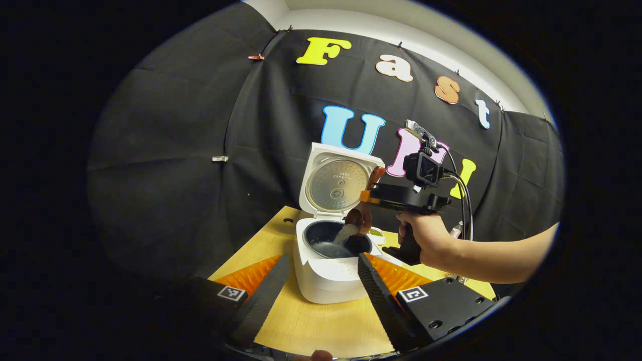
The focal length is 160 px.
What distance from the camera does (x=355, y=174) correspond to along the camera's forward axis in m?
0.462

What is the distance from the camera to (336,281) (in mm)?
252

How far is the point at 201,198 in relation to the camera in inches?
26.21

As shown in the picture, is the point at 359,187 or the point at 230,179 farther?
the point at 230,179

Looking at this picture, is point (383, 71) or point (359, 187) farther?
point (383, 71)

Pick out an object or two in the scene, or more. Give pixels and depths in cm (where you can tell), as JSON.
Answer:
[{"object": "cooker", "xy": [328, 268], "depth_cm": 28.3}, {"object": "spoon", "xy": [362, 217]}]

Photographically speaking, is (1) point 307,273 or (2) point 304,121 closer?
(1) point 307,273

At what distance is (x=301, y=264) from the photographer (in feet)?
1.040

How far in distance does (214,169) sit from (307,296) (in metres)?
0.792

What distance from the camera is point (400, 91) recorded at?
0.662 m

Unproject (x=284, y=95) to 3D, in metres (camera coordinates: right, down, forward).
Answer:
(-0.199, -0.534, 0.715)

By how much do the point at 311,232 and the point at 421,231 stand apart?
0.316m

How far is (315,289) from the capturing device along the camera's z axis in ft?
0.889

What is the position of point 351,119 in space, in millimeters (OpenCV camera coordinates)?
(147, -371, 742)

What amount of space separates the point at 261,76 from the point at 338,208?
890 millimetres

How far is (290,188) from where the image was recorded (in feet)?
2.865

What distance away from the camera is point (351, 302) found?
0.318 meters

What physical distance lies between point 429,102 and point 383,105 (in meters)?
0.305
